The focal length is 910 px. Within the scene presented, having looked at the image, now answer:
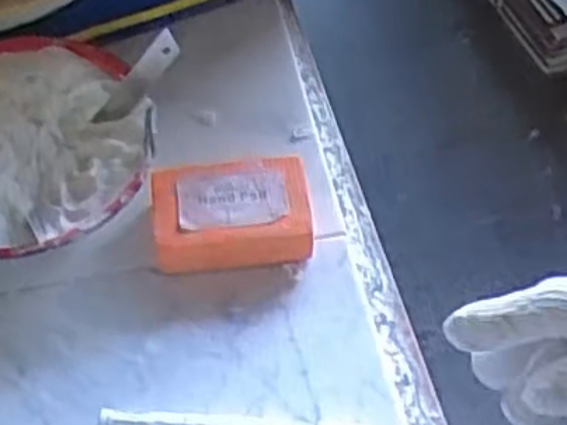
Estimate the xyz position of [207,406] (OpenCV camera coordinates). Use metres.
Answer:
(-0.042, 0.105, 0.495)

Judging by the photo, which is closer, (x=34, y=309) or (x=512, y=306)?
(x=512, y=306)

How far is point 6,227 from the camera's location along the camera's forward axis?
52.0cm

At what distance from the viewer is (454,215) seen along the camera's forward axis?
5.140 feet

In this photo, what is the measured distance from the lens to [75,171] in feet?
1.793

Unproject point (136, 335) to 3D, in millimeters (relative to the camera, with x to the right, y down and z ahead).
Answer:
(-85, 72, 526)

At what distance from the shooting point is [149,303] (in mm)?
538

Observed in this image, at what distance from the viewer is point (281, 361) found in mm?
515

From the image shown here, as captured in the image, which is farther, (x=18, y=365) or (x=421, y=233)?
(x=421, y=233)

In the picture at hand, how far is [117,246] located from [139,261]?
1.6cm

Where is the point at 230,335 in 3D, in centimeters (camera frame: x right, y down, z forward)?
(-3.0, 7.1, 52.7)

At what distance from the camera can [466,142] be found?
1.639 meters

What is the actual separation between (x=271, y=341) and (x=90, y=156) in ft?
0.516

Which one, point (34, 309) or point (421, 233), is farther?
point (421, 233)

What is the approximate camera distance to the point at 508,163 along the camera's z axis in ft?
5.297

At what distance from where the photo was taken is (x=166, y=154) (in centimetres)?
58.8

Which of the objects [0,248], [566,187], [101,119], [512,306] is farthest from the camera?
[566,187]

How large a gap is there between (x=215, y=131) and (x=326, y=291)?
0.473 feet

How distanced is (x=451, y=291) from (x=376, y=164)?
0.817ft

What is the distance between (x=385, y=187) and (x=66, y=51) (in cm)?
100.6

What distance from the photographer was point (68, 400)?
1.648 feet

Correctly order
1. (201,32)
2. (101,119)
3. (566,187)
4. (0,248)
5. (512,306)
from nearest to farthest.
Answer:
(512,306)
(0,248)
(101,119)
(201,32)
(566,187)

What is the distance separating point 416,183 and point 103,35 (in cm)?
99.4
